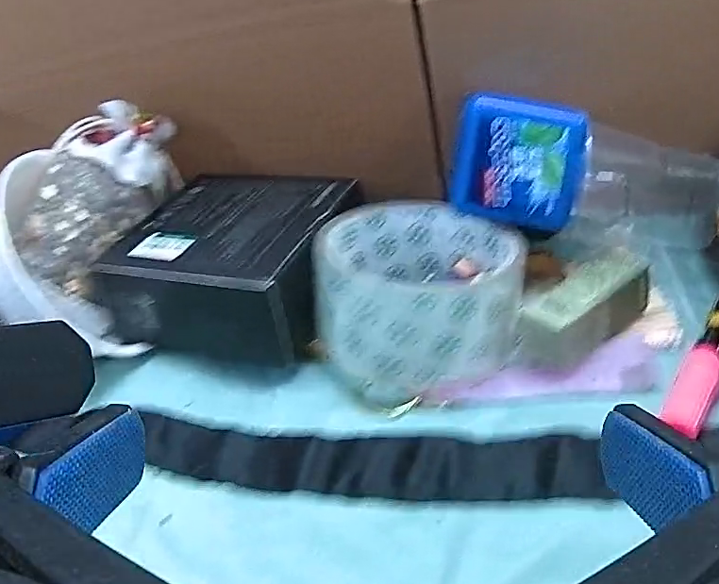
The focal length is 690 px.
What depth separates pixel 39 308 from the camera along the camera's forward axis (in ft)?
0.970

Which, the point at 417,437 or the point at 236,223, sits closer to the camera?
the point at 417,437

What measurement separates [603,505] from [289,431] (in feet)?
0.425

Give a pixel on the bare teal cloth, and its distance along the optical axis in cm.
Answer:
(358,536), 24.0 cm

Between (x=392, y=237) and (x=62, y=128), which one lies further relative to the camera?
(x=62, y=128)

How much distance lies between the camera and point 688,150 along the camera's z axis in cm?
31.0

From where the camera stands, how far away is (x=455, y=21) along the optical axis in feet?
1.053

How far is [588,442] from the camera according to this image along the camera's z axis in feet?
0.836

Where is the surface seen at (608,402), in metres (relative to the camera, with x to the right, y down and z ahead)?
(0.099, 0.045, 0.270)

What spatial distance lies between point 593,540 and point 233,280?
0.175 meters

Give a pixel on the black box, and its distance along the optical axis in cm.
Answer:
(225, 262), 30.5 cm

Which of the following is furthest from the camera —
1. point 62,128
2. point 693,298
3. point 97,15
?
point 62,128

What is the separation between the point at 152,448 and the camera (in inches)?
11.24

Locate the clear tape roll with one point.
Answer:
[419,295]

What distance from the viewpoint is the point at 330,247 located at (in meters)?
0.302

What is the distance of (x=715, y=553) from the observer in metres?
0.064

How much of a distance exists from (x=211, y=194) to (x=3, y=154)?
0.533ft

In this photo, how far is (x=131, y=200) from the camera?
345 millimetres

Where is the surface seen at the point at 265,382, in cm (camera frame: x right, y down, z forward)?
(-4.2, 4.1, 31.6)

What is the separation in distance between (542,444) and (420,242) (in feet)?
0.350
